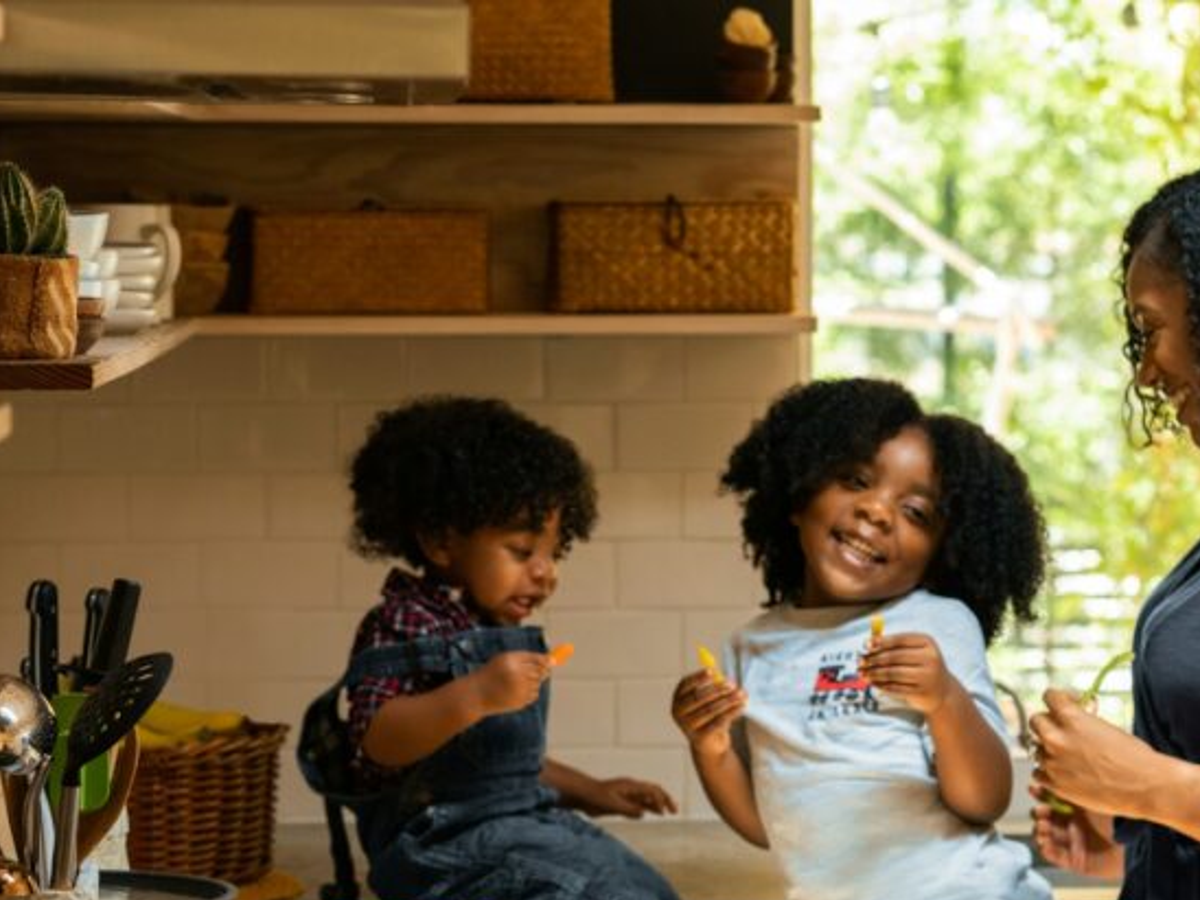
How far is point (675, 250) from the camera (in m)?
4.141
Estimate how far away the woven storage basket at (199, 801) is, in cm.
382.6
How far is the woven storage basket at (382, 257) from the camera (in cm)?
413.3
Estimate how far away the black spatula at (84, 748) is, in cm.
230.5
